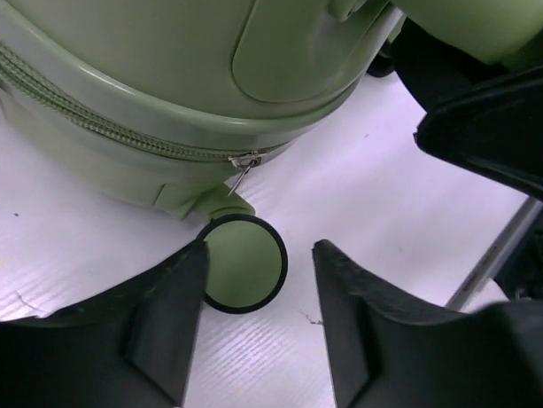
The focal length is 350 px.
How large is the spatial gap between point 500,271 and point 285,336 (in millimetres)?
258

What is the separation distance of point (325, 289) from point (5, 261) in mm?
170

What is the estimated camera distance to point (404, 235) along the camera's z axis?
1.033 feet

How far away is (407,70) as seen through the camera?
10.9 centimetres

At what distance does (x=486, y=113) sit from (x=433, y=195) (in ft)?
0.978

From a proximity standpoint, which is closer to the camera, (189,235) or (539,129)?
(539,129)

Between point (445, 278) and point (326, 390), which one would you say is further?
point (445, 278)

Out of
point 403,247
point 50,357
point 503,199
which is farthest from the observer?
point 503,199

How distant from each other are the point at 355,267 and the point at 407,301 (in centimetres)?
2.8

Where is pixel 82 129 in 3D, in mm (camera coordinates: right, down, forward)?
(-67, -26, 122)

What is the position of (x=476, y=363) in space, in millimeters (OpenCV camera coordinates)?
(24, 19, 40)

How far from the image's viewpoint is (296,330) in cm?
23.9

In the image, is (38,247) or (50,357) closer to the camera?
(50,357)

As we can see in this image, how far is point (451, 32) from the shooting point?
8.4cm

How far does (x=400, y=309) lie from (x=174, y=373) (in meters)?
0.074

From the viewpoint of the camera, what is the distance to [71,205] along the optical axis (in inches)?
8.06

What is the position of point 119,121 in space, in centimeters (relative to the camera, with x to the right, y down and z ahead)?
(-5.0, -2.7, 11.3)

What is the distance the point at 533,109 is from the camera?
0.243ft

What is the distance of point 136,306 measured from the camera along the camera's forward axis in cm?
8.2

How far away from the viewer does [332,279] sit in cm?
11.3

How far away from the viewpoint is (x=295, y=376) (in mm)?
228

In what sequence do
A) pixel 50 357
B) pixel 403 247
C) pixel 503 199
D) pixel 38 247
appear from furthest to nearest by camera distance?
pixel 503 199, pixel 403 247, pixel 38 247, pixel 50 357

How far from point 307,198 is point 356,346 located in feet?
0.663
